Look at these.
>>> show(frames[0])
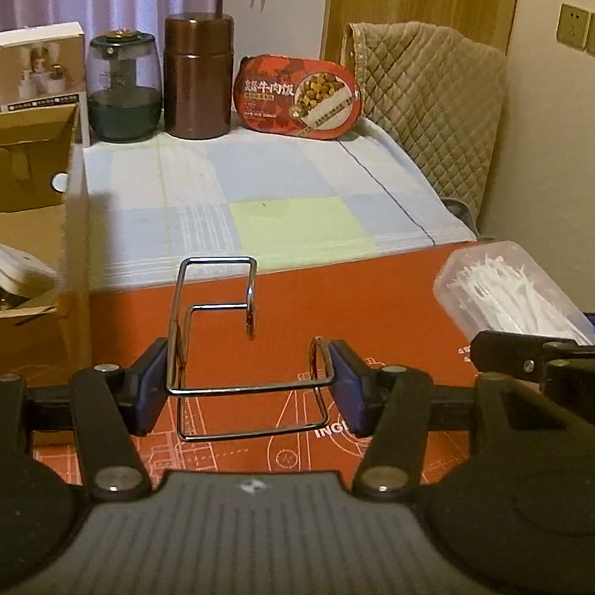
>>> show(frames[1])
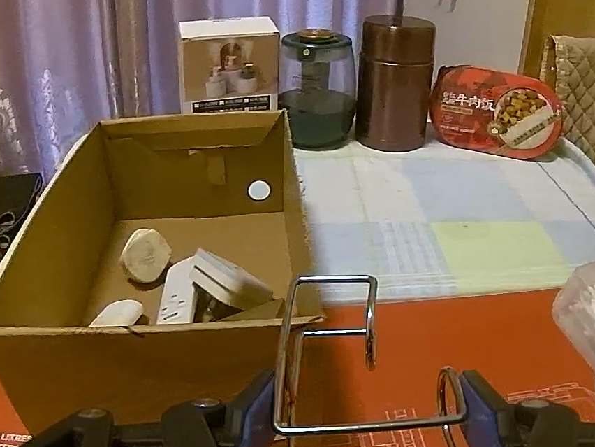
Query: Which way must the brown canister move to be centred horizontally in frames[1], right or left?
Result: Left
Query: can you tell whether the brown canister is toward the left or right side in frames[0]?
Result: Left
